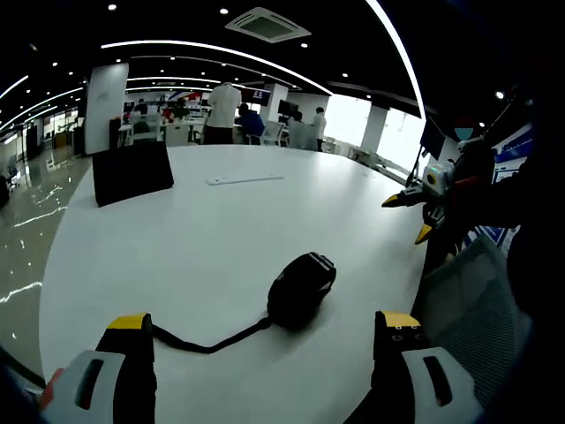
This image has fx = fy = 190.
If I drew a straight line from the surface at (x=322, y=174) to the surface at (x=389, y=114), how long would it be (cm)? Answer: 556.9 cm
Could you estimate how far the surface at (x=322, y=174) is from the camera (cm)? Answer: 85.0 cm
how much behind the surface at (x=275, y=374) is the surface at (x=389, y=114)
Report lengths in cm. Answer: 398.3 cm
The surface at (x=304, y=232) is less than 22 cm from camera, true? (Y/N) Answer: N
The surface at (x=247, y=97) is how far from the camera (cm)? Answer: 371.9 cm
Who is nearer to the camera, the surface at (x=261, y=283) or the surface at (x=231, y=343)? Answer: The surface at (x=231, y=343)
